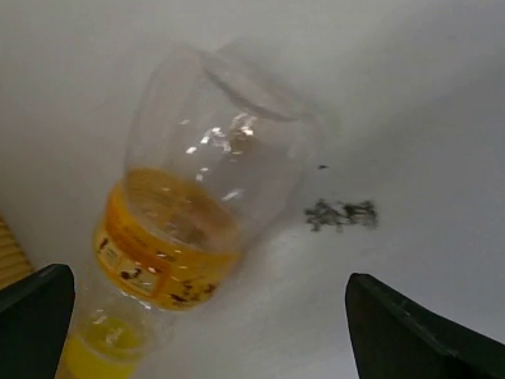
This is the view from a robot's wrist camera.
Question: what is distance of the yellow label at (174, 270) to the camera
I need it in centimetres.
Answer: I'd say 17.8 cm.

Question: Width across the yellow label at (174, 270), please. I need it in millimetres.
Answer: Somewhere near 52 mm.

